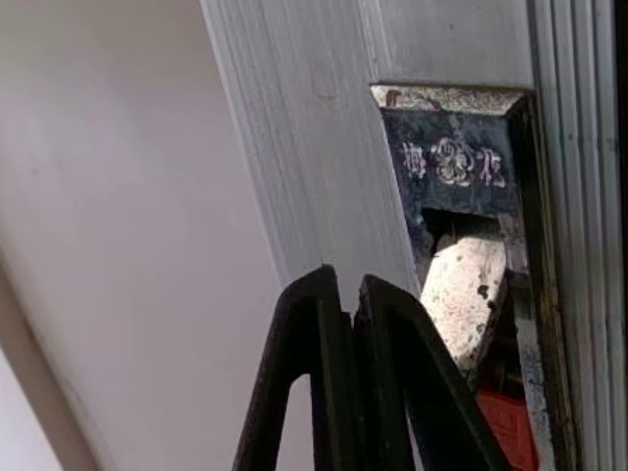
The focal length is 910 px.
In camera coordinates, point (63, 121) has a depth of 621 millimetres.
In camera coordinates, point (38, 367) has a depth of 884 millimetres.
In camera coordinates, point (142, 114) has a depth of 555 millimetres.
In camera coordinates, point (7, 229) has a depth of 778 millimetres.
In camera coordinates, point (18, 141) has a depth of 680 millimetres.
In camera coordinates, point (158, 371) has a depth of 733 millimetres.
